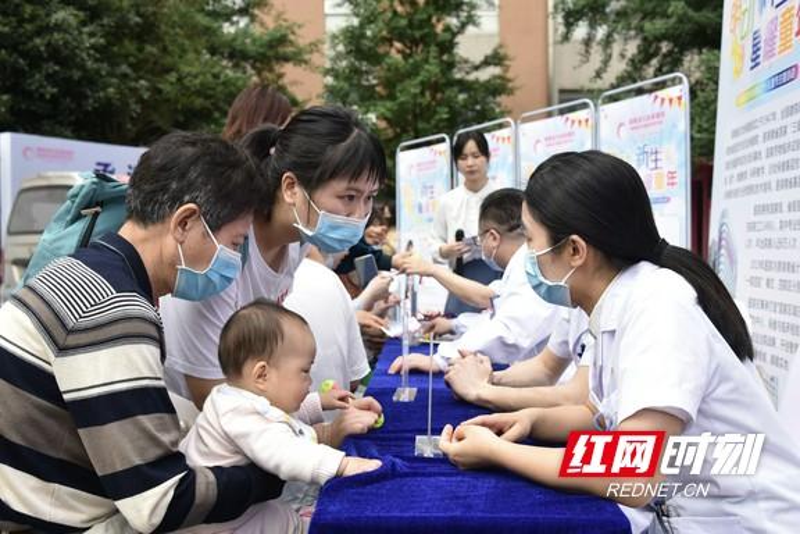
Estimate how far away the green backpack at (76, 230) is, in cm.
176.0
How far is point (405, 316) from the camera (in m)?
2.309
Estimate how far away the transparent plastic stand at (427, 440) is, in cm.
155.4
